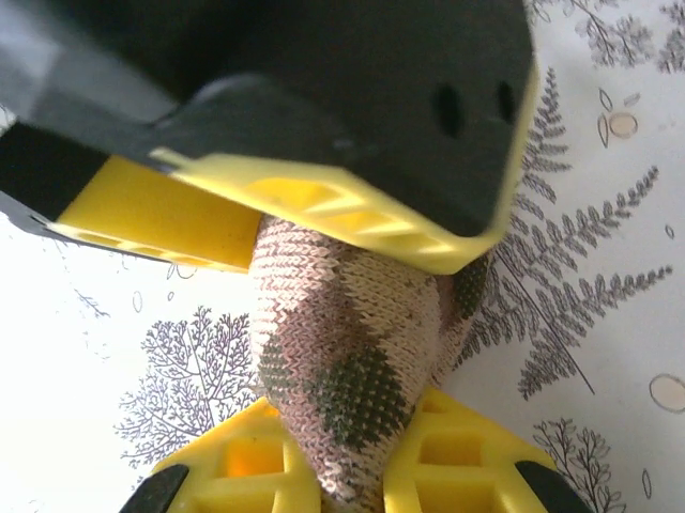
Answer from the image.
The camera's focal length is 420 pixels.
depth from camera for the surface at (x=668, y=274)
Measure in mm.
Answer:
105 mm
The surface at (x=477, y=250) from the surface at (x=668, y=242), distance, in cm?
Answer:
8.4 cm
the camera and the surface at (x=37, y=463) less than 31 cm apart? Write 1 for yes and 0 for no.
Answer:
1
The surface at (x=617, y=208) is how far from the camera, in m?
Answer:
0.113 m
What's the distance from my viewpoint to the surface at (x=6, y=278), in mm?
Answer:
170 mm
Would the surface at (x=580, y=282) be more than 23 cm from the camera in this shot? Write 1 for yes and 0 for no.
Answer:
0
